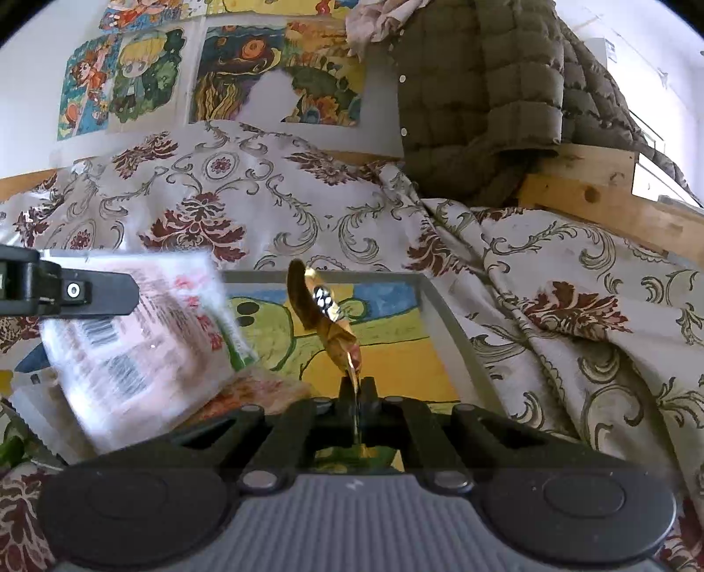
pixel of the gold foil wrapper: (321, 313)
